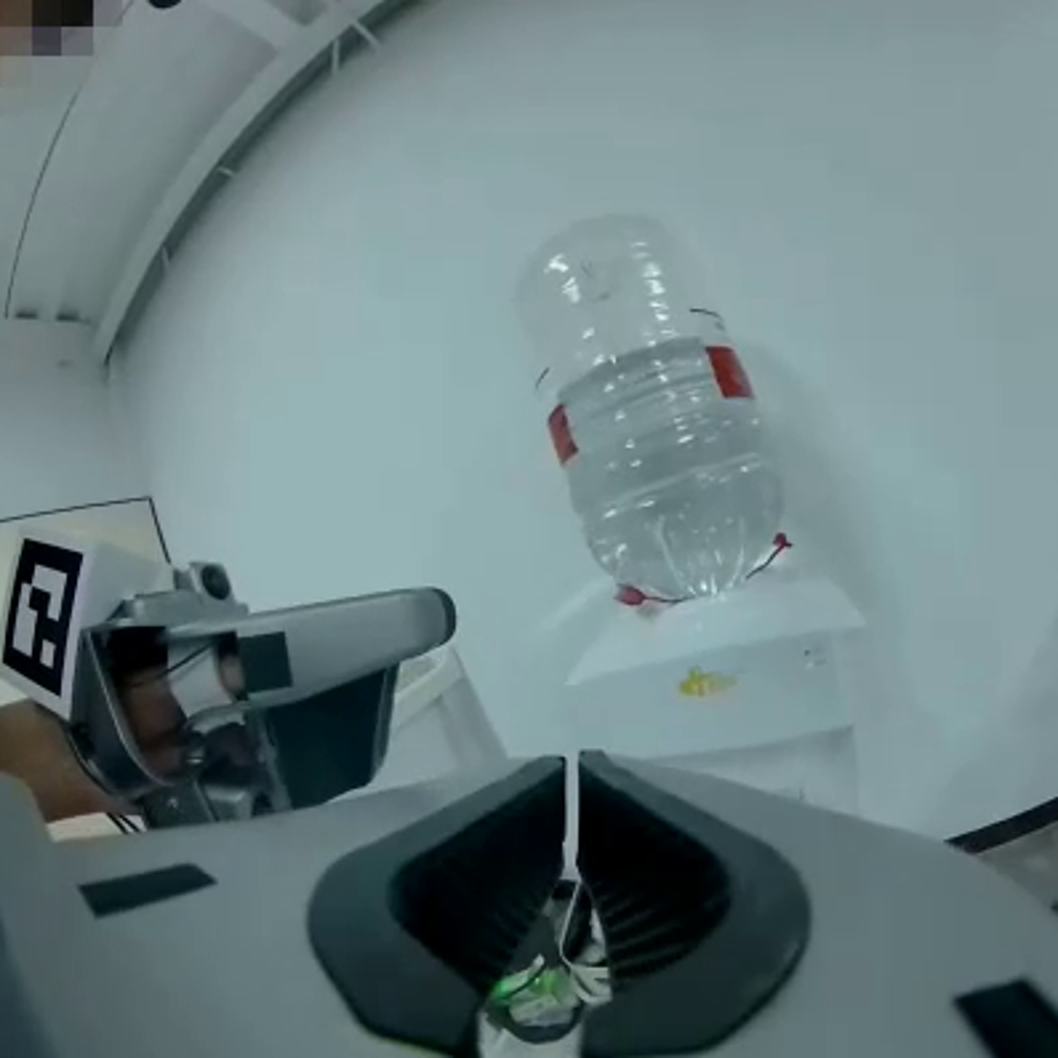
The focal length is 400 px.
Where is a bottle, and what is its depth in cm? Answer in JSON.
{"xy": [656, 427], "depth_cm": 39.4}
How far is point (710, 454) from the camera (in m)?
0.393
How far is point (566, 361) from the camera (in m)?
0.409
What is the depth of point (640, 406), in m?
0.392
